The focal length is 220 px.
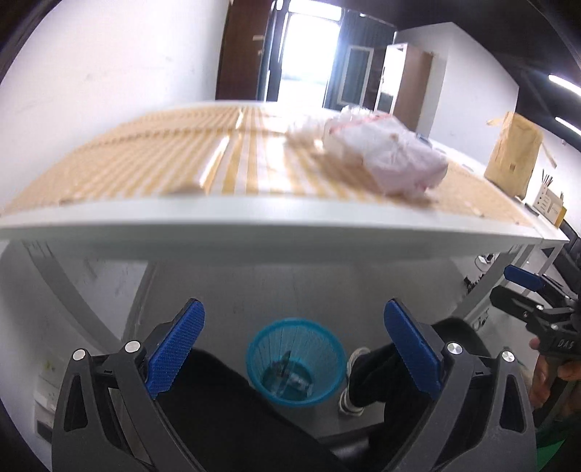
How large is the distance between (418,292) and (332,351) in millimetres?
791

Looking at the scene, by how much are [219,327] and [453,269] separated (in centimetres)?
156.3

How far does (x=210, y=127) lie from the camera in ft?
1.289

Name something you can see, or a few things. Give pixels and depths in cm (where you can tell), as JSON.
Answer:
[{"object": "blue mesh basket", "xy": [260, 363]}, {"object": "brown paper bag", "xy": [512, 160]}, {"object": "wrapper", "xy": [287, 378], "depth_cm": 69.6}, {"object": "shoe", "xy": [354, 358]}]

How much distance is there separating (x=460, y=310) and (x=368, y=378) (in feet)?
1.238

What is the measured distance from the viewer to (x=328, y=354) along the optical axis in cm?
61.5

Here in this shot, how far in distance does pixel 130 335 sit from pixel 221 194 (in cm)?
86.4

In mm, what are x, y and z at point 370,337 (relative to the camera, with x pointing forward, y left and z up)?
(869, -339, -421)

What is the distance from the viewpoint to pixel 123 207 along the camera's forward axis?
0.148 metres

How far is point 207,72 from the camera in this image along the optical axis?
1.473 m

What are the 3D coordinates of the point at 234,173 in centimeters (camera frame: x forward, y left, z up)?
(21.9, 6.1, 7.0)

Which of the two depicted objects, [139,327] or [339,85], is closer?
[139,327]

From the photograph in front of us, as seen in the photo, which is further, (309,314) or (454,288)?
(454,288)

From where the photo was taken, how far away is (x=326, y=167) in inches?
10.67

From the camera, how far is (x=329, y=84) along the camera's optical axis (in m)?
2.806

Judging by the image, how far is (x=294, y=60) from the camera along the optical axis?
2.749 meters

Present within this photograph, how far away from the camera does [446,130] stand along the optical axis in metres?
2.008

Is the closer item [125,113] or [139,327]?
[125,113]
